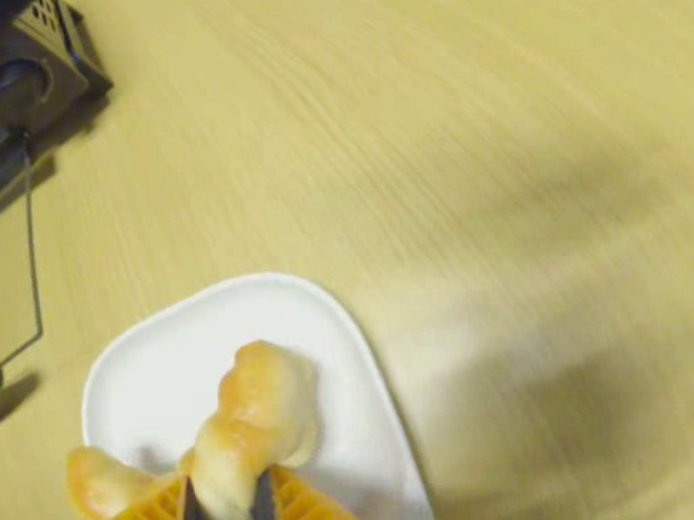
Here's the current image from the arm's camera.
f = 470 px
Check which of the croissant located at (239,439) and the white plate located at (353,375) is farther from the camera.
Probably the white plate.

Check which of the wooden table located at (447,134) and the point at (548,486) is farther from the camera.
Probably the wooden table located at (447,134).

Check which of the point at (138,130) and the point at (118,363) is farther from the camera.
Probably the point at (138,130).

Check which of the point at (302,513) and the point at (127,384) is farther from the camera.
Probably the point at (127,384).

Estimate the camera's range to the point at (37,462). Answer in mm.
Estimated at 180 mm.

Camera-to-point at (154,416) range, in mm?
I'd estimate 169 mm.

